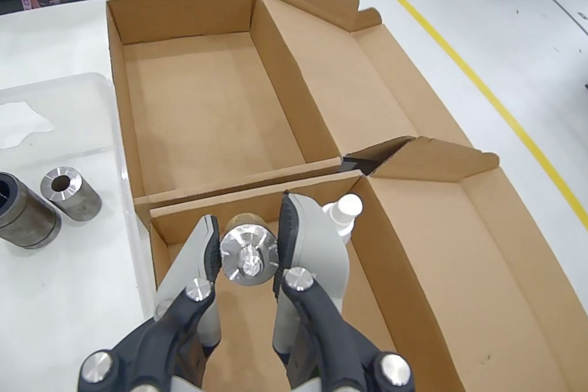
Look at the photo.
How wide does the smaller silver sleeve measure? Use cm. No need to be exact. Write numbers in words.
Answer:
Four centimetres.
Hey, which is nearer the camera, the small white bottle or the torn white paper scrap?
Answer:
The small white bottle.
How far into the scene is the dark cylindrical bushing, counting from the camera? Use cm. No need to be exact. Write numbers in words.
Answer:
Twenty-two centimetres.
